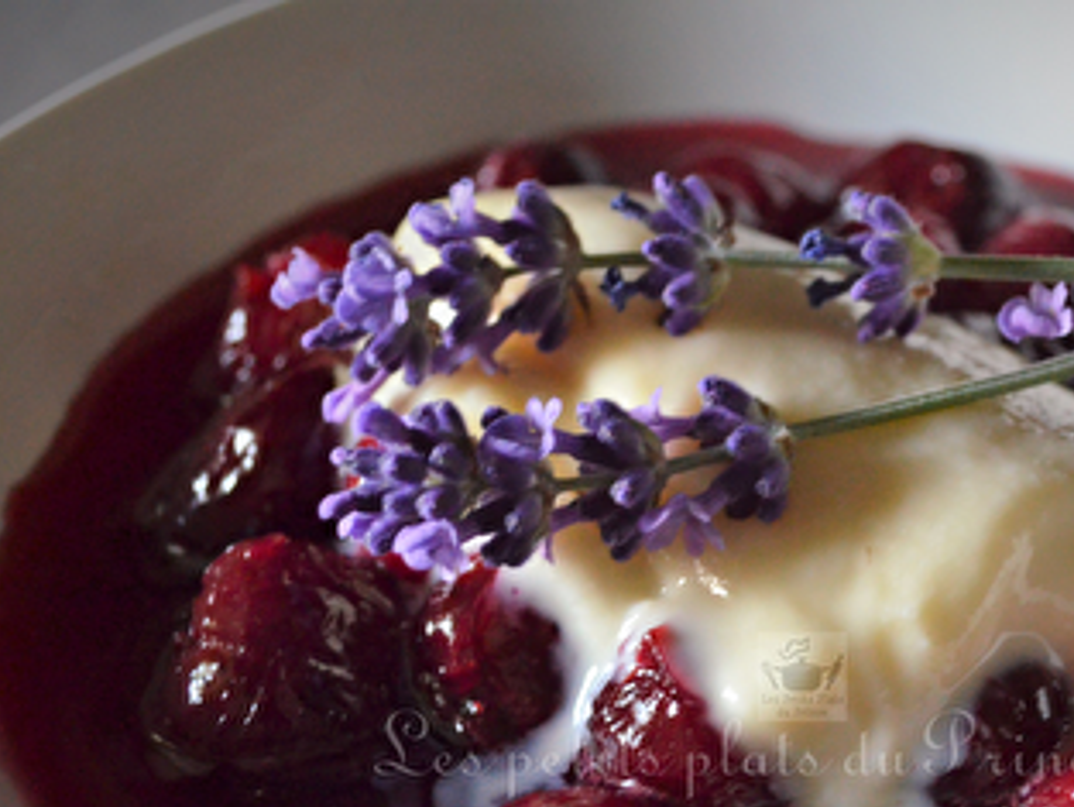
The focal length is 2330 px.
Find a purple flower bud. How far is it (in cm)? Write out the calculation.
Position in the image: (677, 252)
Opposite edges: (667, 327), (684, 180)
Span in the image = √((684 - 667)² + (327 - 180)²) = 148 px
Actual span ≈ 1.1 cm
Depth = focal length × actual span / span in the image = 2330 × 1.1 / 148 = 17.3 cm
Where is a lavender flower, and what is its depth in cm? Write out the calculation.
Position in the image: (519, 485)
Opposite edges: (320, 503), (787, 461)
Span in the image = √((787 - 320)² + (503 - 461)²) = 469 px
Actual span ≈ 3.2 cm
Depth = focal length × actual span / span in the image = 2330 × 3.2 / 469 = 15.9 cm
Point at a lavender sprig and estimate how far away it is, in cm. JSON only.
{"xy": [674, 279], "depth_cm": 16.9}
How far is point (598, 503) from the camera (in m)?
0.16
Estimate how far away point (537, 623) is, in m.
0.17
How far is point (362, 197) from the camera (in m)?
0.23
